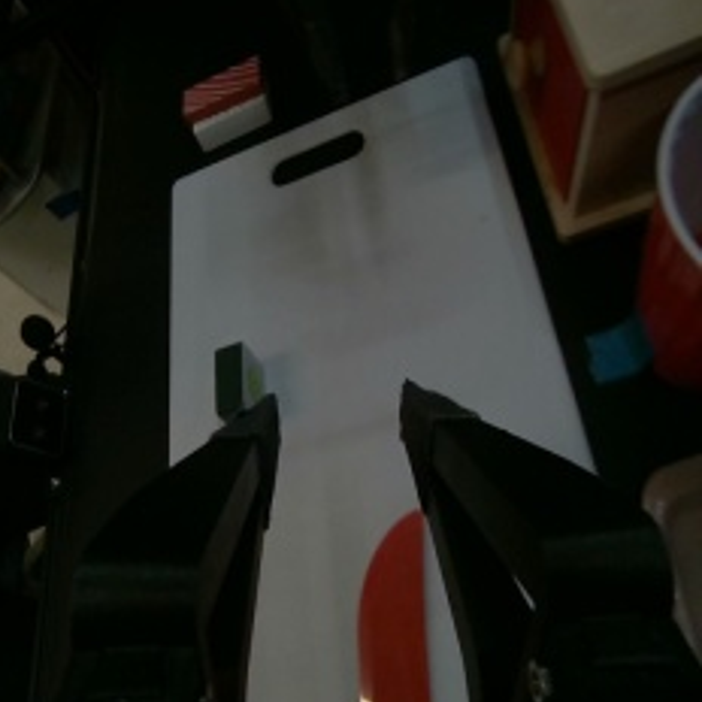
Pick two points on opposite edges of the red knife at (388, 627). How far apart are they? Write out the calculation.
True span ≈ 3.8 cm
Edge pixels: (357, 629), (423, 626)
Span in pixels = sqrt((423 - 357)^2 + (629 - 626)^2) = 66 px
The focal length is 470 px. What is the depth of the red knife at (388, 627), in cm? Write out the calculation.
Depth = focal length * true span / span in pixels = 470 * 3.8 / 66 = 27.1 cm
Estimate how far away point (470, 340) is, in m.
0.31
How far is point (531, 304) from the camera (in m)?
0.31
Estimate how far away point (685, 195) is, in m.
0.23
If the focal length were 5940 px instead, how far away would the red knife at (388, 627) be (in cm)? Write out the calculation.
Depth = focal length * true span / span in pixels = 5940 * 3.8 / 66 = 342.0 cm
